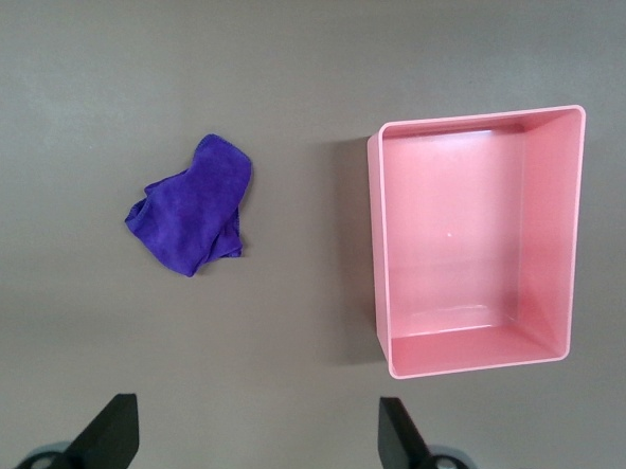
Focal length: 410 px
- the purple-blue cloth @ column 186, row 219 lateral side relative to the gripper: Left.
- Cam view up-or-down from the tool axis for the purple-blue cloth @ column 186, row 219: Up.
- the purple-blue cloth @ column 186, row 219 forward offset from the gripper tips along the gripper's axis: 38 centimetres.
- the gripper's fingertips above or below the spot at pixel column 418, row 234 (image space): Below.
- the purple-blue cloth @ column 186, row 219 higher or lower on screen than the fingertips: Higher.
